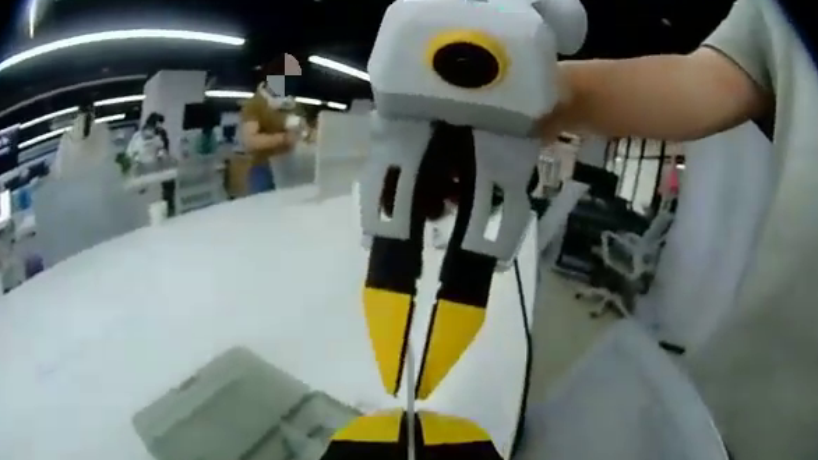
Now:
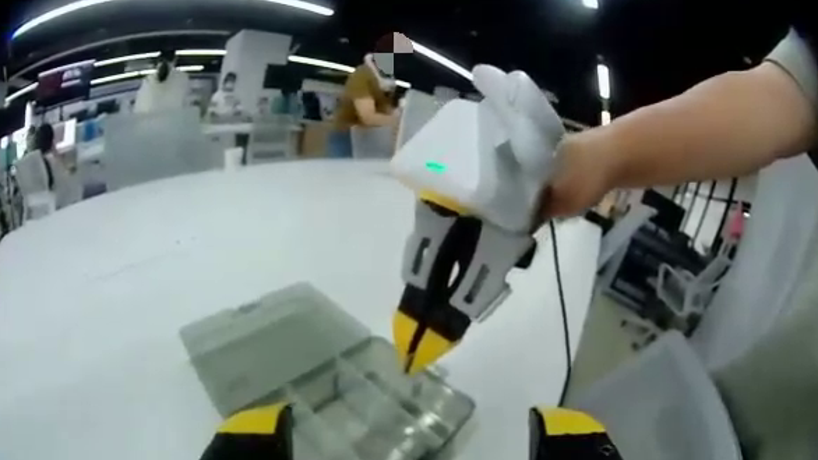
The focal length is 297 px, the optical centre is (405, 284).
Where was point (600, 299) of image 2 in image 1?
[548, 276]
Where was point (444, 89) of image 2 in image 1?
[362, 101]
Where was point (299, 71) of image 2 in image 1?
[217, 106]
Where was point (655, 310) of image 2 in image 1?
[605, 277]
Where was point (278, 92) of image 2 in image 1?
[198, 132]
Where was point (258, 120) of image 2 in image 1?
[182, 164]
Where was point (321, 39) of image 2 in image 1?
[236, 70]
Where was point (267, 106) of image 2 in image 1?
[188, 148]
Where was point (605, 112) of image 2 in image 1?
hidden
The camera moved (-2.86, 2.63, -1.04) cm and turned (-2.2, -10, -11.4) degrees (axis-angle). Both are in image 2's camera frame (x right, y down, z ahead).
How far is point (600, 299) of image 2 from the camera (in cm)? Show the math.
Same point in image 1: (548, 276)
Lens distortion: too large to triangulate
Estimated depth ≈ 268.3 cm
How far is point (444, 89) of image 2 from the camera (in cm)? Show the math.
Same point in image 1: (362, 101)
Lens distortion: too large to triangulate
Estimated depth ≈ 407.5 cm
